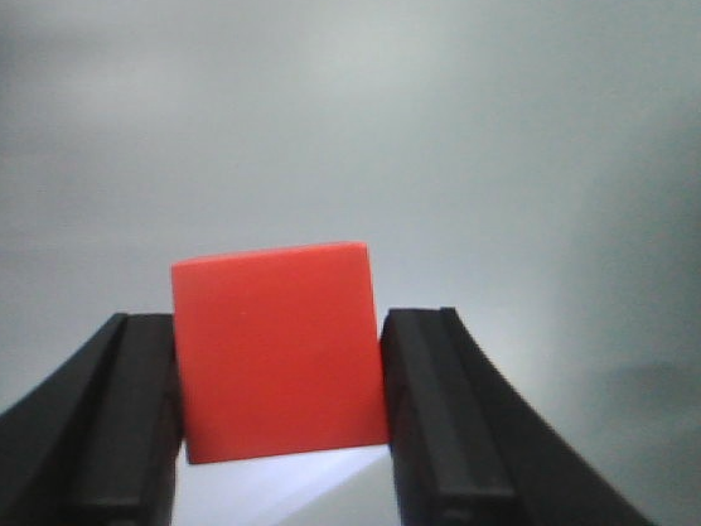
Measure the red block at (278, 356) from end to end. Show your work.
Physical size ≈ 3.5 cm
Edge pixels: (267, 251), (289, 452)
Apparent size = √((289 − 267)² + (452 − 251)²) = 202 px
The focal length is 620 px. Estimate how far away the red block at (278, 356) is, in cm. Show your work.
Distance = focal length × physical size ÷ apparent size = 620 × 3.5 ÷ 202 = 10.7 cm
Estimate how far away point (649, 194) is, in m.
1.32
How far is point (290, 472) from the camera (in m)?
1.02
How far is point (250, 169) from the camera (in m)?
1.31
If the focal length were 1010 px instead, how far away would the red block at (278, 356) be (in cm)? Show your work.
Distance = focal length × physical size ÷ apparent size = 1010 × 3.5 ÷ 202 = 17.5 cm
